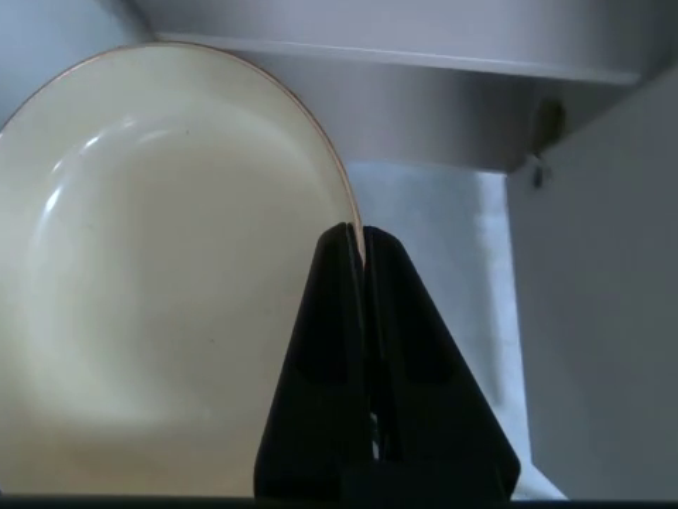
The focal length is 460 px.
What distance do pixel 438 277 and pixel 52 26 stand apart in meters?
0.62

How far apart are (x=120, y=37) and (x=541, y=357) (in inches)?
22.27

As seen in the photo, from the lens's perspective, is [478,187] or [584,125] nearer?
[584,125]

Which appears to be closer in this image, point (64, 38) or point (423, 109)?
point (64, 38)

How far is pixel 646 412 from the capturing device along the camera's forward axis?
39.1 centimetres

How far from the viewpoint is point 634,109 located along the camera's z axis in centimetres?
37.8

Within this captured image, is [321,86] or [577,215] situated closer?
[577,215]

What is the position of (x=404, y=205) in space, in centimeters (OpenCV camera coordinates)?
(10.9, -8.3, 78.5)

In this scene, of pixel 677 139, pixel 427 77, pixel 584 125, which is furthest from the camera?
pixel 427 77

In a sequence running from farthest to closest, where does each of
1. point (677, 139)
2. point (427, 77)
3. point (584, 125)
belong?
point (427, 77) → point (584, 125) → point (677, 139)

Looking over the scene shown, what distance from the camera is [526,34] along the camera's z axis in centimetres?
36.7

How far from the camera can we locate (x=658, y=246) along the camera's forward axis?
0.36 meters

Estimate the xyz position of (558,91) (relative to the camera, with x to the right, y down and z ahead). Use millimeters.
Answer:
(239, -178, 510)

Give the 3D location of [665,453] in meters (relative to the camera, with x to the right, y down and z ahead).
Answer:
(0.256, 0.156, 0.369)

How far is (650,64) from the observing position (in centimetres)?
36.0

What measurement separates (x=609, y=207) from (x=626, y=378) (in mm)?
152

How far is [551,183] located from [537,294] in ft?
0.47

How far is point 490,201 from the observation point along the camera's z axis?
0.78 m

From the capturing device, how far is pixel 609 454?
17.61 inches

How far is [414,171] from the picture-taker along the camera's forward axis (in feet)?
2.58

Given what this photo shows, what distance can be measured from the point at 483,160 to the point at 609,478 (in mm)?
412

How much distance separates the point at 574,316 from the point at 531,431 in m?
0.22

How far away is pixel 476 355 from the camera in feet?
2.52
